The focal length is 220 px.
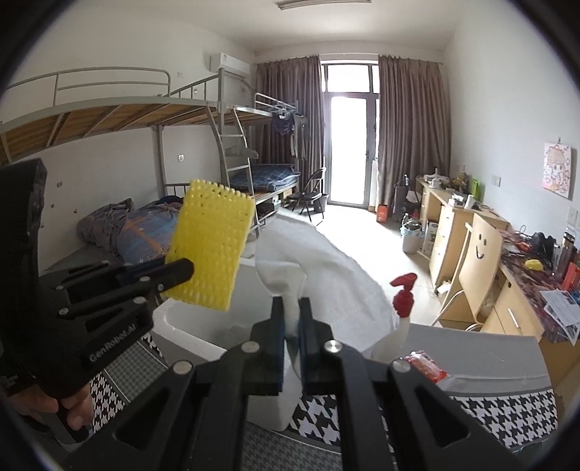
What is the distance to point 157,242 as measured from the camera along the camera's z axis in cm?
113.0

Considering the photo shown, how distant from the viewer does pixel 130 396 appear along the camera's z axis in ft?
0.758

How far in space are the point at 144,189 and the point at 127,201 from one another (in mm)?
429

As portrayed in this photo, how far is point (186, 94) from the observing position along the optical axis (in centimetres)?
200.6

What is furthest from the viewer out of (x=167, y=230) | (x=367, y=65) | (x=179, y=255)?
(x=367, y=65)

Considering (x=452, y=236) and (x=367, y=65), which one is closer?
(x=452, y=236)

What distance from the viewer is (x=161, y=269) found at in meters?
0.142

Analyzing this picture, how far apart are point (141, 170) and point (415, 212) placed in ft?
10.843

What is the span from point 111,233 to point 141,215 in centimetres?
42.1

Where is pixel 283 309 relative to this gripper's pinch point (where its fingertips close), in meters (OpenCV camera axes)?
(-0.004, -0.006, -0.024)

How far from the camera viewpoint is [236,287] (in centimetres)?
32.8

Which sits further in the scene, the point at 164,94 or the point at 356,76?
the point at 356,76

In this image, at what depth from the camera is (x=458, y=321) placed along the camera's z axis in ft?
3.911

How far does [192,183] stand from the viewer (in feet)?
0.604

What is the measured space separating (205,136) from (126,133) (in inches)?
49.66

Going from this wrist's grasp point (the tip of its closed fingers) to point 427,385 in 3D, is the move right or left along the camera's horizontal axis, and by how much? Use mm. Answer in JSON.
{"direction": "right", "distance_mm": 44}

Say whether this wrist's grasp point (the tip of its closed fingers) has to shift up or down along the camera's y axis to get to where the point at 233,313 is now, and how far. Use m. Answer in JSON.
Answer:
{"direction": "down", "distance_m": 0.071}

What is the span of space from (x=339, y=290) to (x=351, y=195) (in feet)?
12.470

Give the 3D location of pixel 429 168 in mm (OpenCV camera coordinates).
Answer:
(2154, -1225, 2811)

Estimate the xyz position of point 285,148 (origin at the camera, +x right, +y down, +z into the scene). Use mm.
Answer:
(-82, -1697, 3548)

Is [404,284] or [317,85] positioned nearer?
[404,284]

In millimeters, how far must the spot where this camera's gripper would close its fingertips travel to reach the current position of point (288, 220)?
55

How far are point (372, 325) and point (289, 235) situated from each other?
0.075 m

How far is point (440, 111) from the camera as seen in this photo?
2.345m

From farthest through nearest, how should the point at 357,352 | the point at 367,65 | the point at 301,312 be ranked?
the point at 367,65 > the point at 301,312 > the point at 357,352

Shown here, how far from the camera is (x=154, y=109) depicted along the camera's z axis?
117.9cm

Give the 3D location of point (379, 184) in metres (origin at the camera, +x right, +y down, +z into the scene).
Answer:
(1.394, -0.979, 3.196)
